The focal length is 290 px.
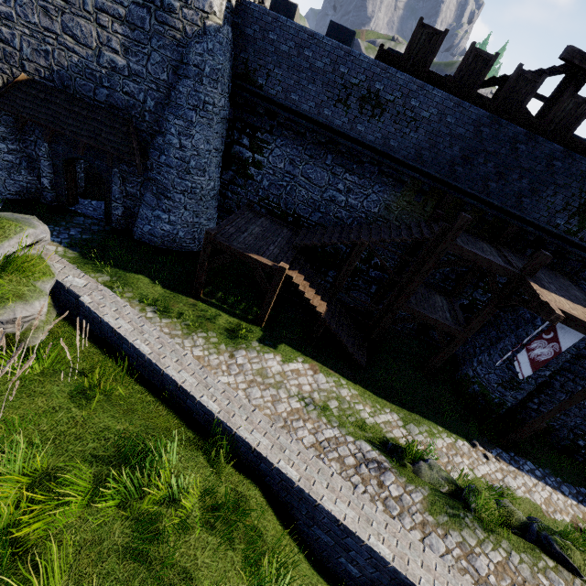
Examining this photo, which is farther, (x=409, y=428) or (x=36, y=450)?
(x=409, y=428)

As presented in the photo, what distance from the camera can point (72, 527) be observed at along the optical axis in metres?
3.01

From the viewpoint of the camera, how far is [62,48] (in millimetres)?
11008

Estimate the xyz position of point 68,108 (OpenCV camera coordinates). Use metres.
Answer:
(-9.03, -7.41, 11.77)

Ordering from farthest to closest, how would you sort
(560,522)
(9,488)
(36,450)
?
(560,522)
(36,450)
(9,488)

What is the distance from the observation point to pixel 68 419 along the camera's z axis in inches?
146

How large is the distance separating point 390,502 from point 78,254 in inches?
578

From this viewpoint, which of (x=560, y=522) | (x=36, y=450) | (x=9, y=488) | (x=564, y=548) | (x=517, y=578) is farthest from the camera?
(x=560, y=522)

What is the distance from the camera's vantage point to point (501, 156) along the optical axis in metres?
11.4

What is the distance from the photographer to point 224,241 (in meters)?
10.9

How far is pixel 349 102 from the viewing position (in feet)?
38.4

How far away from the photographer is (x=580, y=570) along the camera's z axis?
7371mm

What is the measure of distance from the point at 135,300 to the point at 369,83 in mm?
12370

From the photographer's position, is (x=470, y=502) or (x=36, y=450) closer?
(x=36, y=450)

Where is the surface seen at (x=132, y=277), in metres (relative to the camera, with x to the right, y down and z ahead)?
(-6.66, -0.63, 12.15)

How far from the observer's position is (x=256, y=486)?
429 cm

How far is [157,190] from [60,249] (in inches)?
186

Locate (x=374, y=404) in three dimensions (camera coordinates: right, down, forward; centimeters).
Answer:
(320, 439, 1155)

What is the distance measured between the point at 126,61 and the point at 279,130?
622 centimetres

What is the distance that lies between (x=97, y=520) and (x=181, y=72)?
1350 centimetres

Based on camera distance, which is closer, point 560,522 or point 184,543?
point 184,543

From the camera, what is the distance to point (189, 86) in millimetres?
11109

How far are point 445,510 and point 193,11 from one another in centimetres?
1755
